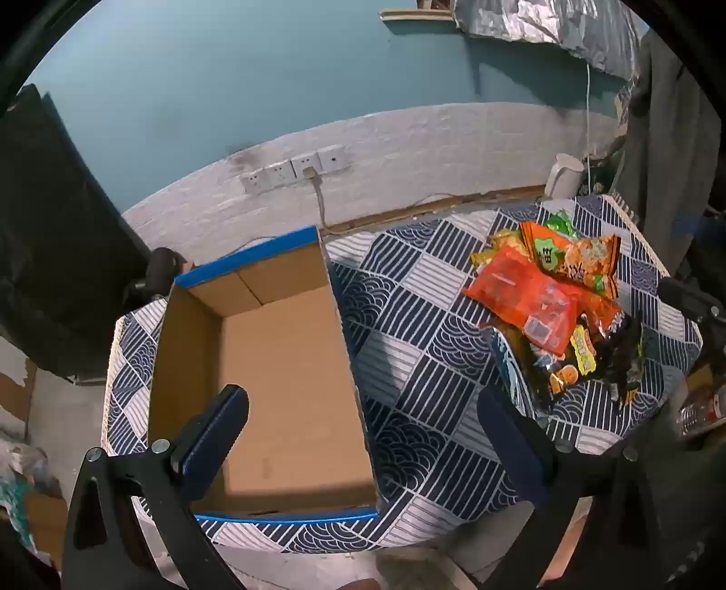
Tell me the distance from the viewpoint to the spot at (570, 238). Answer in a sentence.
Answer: The camera sees the spot at (570, 238) at a depth of 28.2cm.
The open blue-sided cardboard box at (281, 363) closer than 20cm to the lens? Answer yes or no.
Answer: no
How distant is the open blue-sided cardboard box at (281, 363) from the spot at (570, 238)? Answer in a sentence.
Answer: The vector from the spot at (570, 238) to the open blue-sided cardboard box at (281, 363) has a length of 41.7cm.
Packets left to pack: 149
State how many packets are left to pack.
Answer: 149 packets
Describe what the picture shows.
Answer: Two dark gripper arms reach over a cloth-covered table holding an open, empty cardboard box and a pile of colourful packets, with a blue and white wall behind.
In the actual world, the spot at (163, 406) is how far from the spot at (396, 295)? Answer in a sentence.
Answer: Going straight from the spot at (163, 406) to the spot at (396, 295) covers 31.6cm.
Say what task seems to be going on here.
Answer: Packing snack bags into a box
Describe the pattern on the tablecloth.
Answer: It has a navy and white patchwork of diamonds filled with stripes and wave-like arcs.
